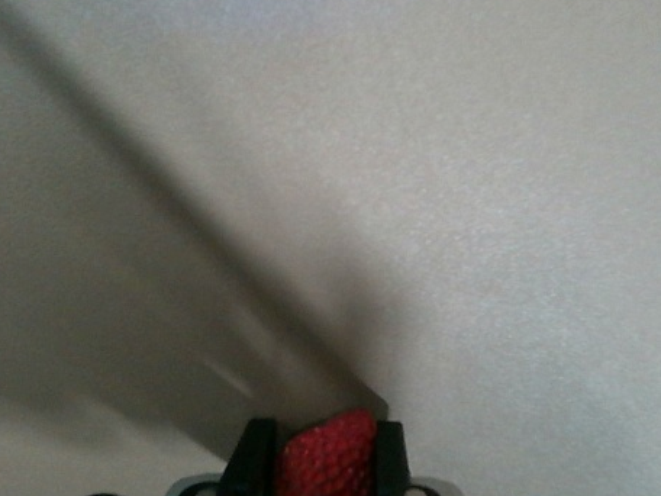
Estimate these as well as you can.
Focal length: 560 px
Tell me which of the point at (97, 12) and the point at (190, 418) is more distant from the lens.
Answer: That would be the point at (190, 418).
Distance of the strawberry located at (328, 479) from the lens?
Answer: Looks like 5 in.
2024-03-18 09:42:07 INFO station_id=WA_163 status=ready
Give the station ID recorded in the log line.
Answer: WA_163
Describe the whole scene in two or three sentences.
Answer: A gripper with dark fingers holds a bumpy red object that looks like a strawberry at the bottom of the view. Behind it is a plain, pale greyish surface. A broad, dark shadow stretches diagonally across the left side.
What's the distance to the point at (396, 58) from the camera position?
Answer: Around 5 in.
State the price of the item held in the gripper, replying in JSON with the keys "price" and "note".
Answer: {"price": null, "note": "The price can't be told from the photo."}
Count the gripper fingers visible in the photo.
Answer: There are two gripper fingers.
